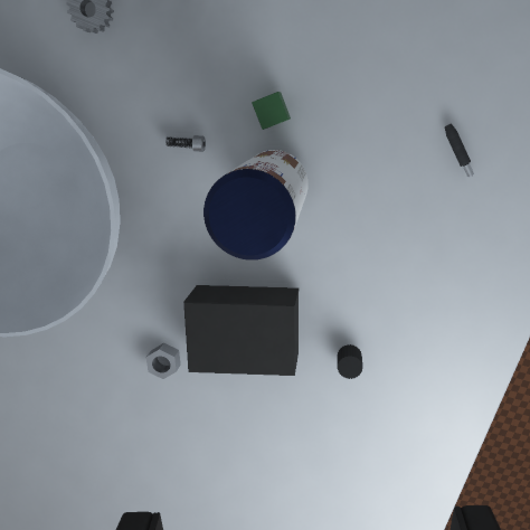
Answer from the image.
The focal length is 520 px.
Work out how much the end effector should move sideways and vertically to point at the plug. (Unit: inches) Roughly is fine. Answer in JSON. Count right and up as positive.
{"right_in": 5, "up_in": 0}

Find the left/right offset of the bowl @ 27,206 relative to the tips of the gripper. (Unit: inches) Roughly is fine. Answer in JSON. Positive means right.
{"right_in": -9}

What's the horizontal offset of the box @ 242,330 from the tool tip in this view? (Unit: inches) Roughly is fine. Answer in JSON. Positive means right.
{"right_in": -2}

Which is nearer the fingertip pads, the nut or the cap? Answer in JSON.
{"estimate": "cap"}

Compute the distance between the fingertips and the block @ 271,110. (Unit: inches) Roughly is fine. Answer in JSON.
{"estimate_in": 12}

Relative to the hand, does the can fall on the left or right? Answer in JSON.
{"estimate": "left"}

Gripper aimed at the bolt, within 1.7 inches? Answer in JSON.
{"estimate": false}

Tell me the sideways offset of the point at 471,391 relative to the end effector. (Unit: inches) Roughly is fine. Answer in JSON. Positive means right.
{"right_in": 6}

